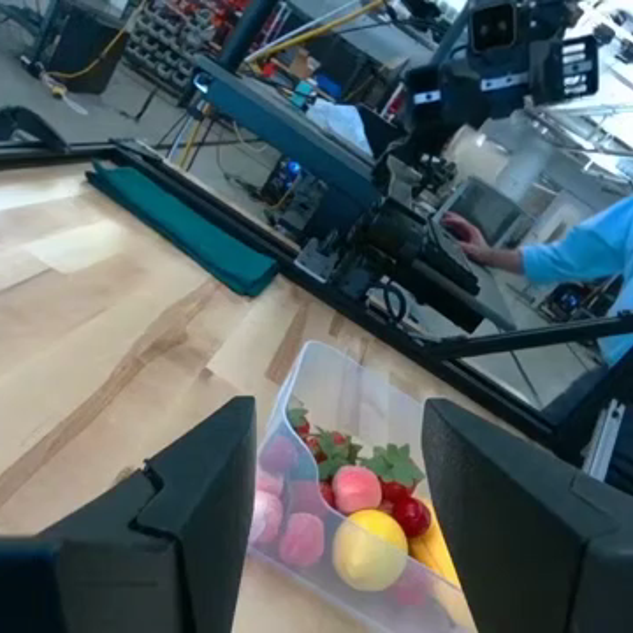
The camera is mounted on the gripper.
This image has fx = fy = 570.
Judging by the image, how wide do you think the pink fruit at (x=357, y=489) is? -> 2.8 centimeters.
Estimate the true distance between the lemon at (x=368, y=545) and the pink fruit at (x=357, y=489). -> 4.5 centimeters.
